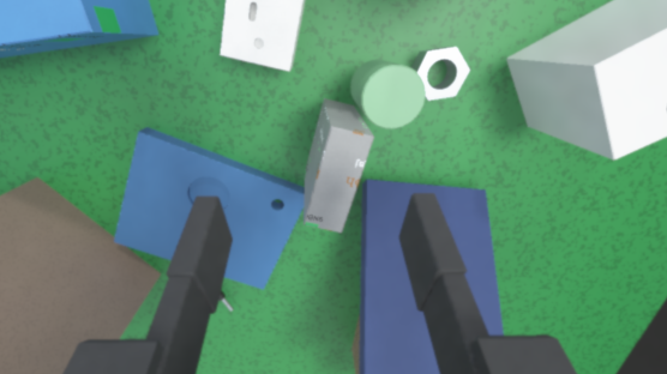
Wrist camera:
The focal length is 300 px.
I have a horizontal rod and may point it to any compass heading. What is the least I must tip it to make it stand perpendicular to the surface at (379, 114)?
90 deg

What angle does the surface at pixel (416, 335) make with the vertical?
49 deg

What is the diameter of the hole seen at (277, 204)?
0.011 m

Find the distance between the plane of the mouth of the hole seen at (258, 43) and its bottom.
0.004 m

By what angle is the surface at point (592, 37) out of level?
90 deg

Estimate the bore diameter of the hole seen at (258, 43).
0.006 m

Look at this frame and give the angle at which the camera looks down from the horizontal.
63 deg

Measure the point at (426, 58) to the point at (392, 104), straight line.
0.052 m

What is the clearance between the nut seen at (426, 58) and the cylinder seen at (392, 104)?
0.005 m

